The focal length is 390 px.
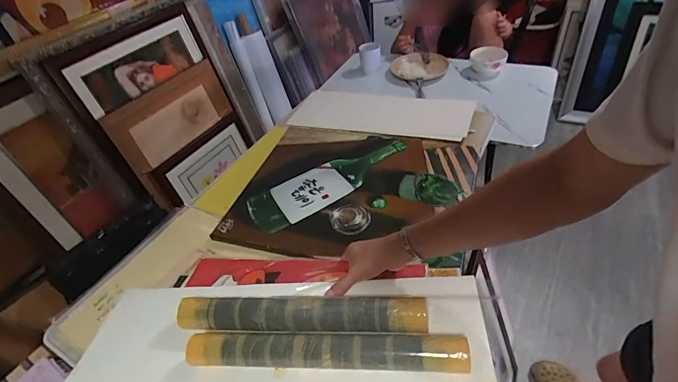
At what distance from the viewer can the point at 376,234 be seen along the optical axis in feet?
2.506

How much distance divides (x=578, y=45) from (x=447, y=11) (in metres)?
0.968

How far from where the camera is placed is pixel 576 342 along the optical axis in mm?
1348

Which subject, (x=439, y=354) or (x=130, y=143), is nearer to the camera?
(x=439, y=354)

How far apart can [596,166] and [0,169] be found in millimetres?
1494

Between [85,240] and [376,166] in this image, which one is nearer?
[376,166]

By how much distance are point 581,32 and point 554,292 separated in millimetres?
1499

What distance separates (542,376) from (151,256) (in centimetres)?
118.4

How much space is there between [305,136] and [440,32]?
1.010m

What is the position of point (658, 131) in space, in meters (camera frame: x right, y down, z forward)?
(0.273, -0.051, 0.329)

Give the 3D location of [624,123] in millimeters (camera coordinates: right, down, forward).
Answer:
(250, -59, 337)

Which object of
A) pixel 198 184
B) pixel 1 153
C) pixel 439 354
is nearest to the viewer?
pixel 439 354

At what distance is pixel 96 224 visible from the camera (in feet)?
4.392

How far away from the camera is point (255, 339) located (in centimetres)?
52.0

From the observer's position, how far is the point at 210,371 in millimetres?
528

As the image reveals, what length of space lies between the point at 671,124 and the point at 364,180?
60.8 centimetres

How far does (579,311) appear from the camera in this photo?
4.531 feet

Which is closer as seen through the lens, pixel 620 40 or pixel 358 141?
pixel 358 141

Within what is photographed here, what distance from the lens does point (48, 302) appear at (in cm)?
132.4

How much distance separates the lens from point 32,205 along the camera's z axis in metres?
1.229

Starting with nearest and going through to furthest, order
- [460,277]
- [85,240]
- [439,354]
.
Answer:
[439,354]
[460,277]
[85,240]

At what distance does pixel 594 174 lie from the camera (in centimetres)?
42.4

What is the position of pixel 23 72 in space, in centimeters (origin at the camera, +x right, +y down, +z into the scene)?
(-92.6, -34.6, 113.5)
